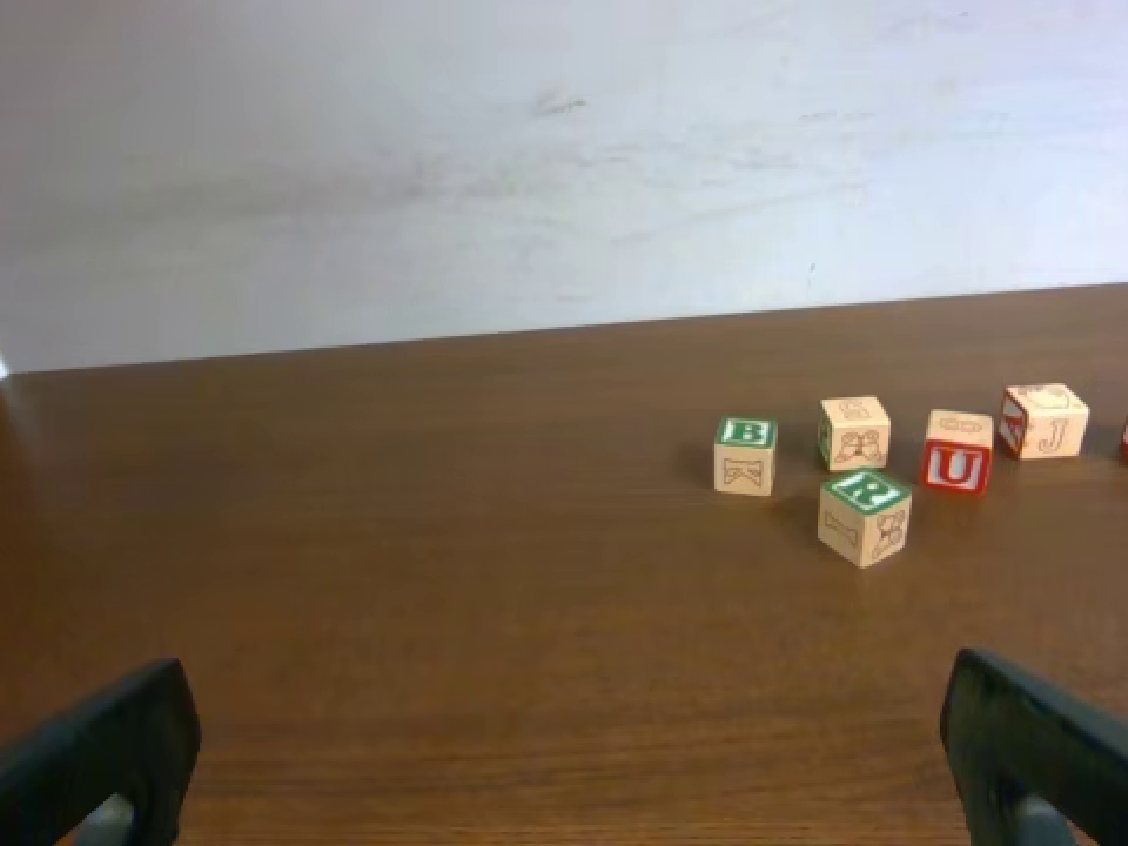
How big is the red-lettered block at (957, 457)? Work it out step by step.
Actual size ≈ 4.0 cm
Opposite edges: (953, 490), (963, 414)
Size in the image = √((963 − 953)² + (490 − 414)²) = 77 px
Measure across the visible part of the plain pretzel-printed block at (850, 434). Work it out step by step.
Actual size ≈ 3.6 cm
Opposite edges: (818, 434), (889, 434)
Size in the image = 889 − 818 = 71 px
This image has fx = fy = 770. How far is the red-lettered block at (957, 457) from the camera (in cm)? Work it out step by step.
Depth = focal length × actual size / size in the image = 770 × 4.0 / 77 = 40.0 cm
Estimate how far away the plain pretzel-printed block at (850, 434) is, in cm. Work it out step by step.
Depth = focal length × actual size / size in the image = 770 × 3.6 / 71 = 39.0 cm
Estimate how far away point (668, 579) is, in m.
0.357
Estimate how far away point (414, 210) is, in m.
0.588
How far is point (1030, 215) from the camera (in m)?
0.570
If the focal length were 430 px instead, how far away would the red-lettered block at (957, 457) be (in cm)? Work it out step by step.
Depth = focal length × actual size / size in the image = 430 × 4.0 / 77 = 22.3 cm
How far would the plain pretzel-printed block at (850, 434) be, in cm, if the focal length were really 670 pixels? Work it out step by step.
Depth = focal length × actual size / size in the image = 670 × 3.6 / 71 = 34.0 cm
